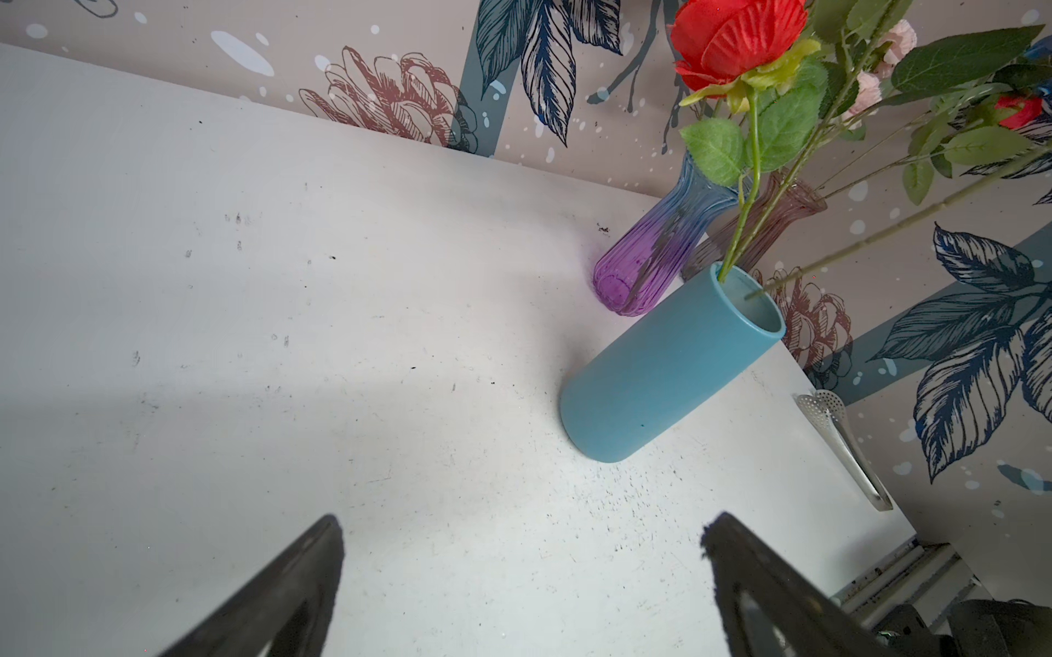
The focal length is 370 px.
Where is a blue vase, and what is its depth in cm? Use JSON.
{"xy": [666, 375], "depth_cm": 30.3}
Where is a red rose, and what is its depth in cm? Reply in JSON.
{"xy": [735, 40], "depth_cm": 21.3}
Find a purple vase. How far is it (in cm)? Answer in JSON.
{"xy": [648, 261], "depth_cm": 49.7}
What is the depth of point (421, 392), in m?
0.364
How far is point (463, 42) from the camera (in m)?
0.539
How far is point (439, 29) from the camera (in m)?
0.519
